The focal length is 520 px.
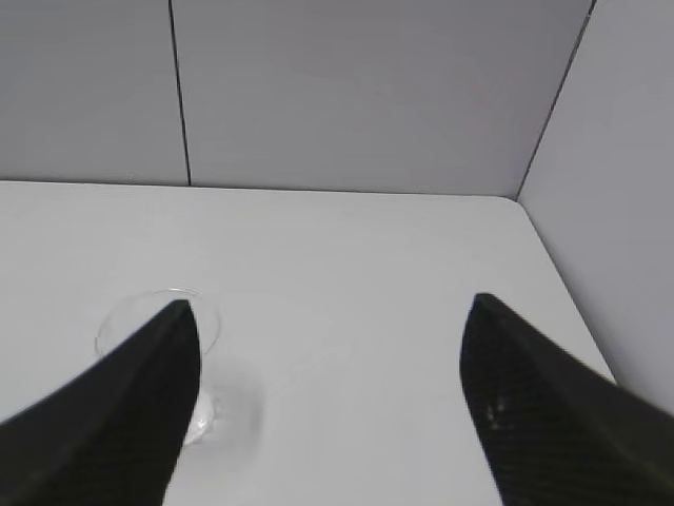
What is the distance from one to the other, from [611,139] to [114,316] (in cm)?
44.6

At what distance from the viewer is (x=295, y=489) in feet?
1.10

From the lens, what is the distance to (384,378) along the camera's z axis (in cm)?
40.2

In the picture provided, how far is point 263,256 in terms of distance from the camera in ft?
1.62

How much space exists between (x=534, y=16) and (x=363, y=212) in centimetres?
25.1

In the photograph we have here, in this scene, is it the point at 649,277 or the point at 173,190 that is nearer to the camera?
the point at 649,277

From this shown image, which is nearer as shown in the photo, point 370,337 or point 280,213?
point 370,337

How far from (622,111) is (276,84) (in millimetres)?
321

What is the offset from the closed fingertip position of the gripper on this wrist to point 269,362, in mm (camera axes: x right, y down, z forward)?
(-54, 75, 286)

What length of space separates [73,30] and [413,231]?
380 millimetres

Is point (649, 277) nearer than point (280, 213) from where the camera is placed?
Yes

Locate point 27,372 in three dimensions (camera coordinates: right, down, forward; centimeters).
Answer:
(-23.2, 10.3, 38.8)

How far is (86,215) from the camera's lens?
526 mm

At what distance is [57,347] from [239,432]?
0.16 meters

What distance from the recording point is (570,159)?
0.51m

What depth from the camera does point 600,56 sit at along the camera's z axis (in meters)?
0.47

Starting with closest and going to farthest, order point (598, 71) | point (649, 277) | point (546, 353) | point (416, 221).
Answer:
point (546, 353) → point (649, 277) → point (598, 71) → point (416, 221)

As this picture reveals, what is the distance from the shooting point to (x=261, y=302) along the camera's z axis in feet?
1.49

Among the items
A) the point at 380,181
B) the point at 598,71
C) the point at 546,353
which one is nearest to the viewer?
the point at 546,353

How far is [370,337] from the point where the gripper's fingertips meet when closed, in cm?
31.6

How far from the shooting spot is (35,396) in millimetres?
374

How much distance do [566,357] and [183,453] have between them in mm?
320

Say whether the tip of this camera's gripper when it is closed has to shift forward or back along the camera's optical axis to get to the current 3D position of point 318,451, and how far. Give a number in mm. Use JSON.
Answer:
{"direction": "forward", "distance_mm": 234}

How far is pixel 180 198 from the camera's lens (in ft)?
1.82

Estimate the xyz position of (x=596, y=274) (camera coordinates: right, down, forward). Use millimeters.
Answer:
(229, 36, 463)

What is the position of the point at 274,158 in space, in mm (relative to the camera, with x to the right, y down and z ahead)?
(-74, -85, 586)

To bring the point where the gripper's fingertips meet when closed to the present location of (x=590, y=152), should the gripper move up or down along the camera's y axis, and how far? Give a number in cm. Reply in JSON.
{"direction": "up", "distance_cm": 10.0}
